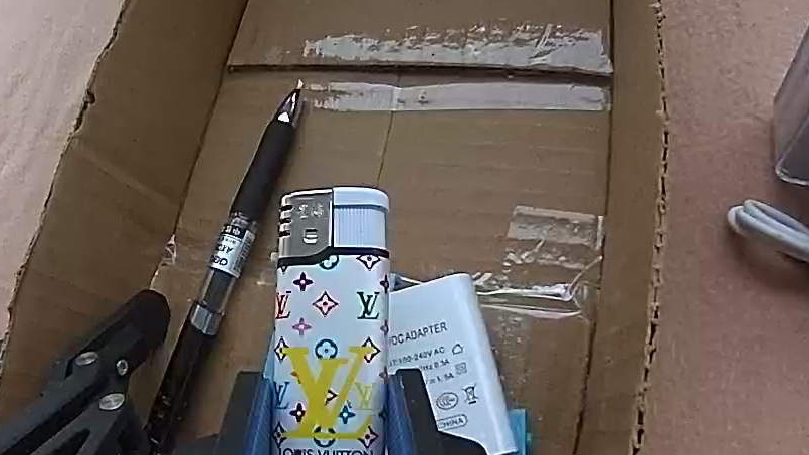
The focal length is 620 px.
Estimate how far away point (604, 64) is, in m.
0.194
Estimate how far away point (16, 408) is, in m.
0.173
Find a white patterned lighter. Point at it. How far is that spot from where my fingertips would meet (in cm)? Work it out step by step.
Where the fingertips would meet: at (331, 398), depth ~ 12.9 cm
White patterned lighter: at (326, 364), depth ~ 11.7 cm
Forward = object depth - fingertip depth = 11.7 - 12.9 = -1.2 cm
Right of the fingertips ~ -0.1 cm
Down from the fingertips ~ -1.0 cm
Distance = sqrt(forward**2 + right**2 + down**2) = sqrt((-1.2)**2 + (-0.1)**2 + (-1.0)**2) = 1.6 cm
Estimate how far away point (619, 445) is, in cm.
11.3
